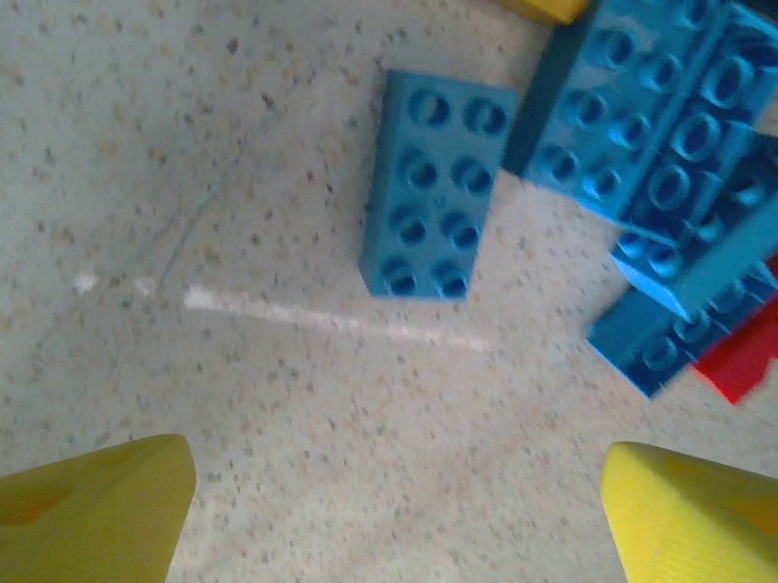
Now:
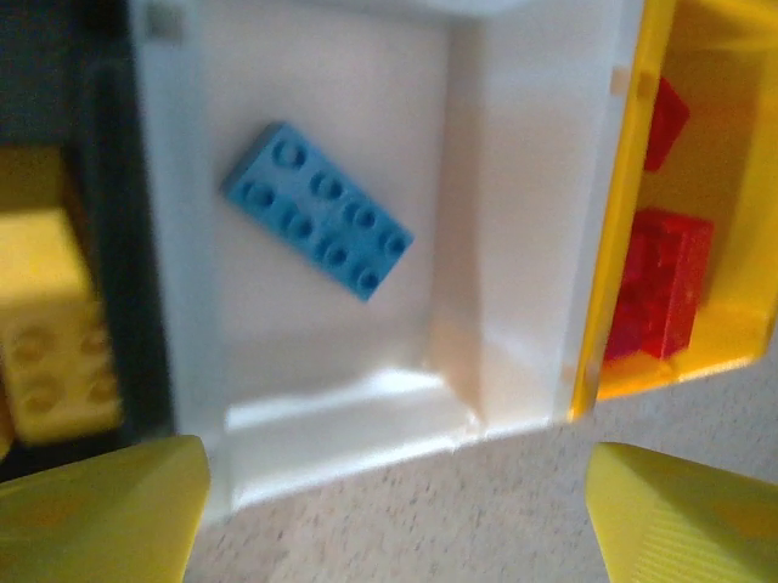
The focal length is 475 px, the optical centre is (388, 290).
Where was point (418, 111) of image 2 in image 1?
out of view
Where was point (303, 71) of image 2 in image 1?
out of view
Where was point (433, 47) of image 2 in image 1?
out of view
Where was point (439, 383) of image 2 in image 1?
out of view
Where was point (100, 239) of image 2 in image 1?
moved
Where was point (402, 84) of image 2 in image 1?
out of view
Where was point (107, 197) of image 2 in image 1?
moved
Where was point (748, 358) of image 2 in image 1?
out of view
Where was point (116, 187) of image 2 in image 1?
moved
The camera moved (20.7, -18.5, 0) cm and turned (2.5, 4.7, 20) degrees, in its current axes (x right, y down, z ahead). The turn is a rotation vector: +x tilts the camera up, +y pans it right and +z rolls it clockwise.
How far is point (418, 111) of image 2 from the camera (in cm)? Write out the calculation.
Match in image 1: out of view, so can't triangulate
Estimated depth ≈ 18.6 cm
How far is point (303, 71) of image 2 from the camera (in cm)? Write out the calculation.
Match in image 1: out of view, so can't triangulate
Estimated depth ≈ 16.3 cm
